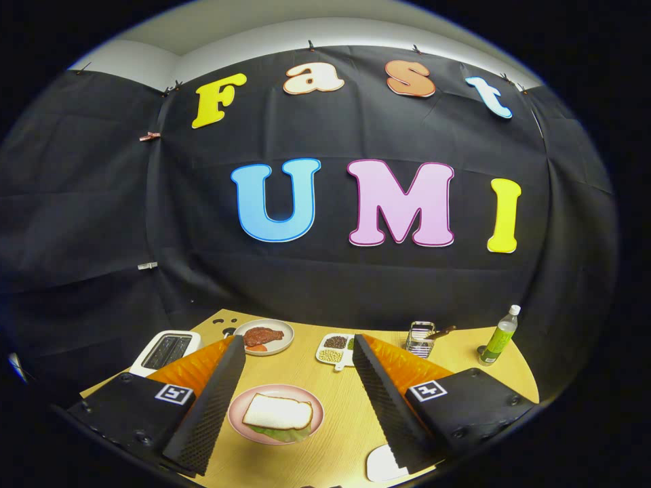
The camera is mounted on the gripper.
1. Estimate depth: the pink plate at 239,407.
The pink plate at 239,407 sits about 12.0 inches away.
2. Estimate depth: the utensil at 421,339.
The utensil at 421,339 sits about 18.9 inches away.
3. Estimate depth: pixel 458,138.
Pixel 458,138 sits about 21.8 inches away.
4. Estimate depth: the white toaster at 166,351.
The white toaster at 166,351 sits about 12.1 inches away.
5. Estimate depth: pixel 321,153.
Pixel 321,153 sits about 25.9 inches away.
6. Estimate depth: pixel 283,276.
Pixel 283,276 sits about 30.3 inches away.
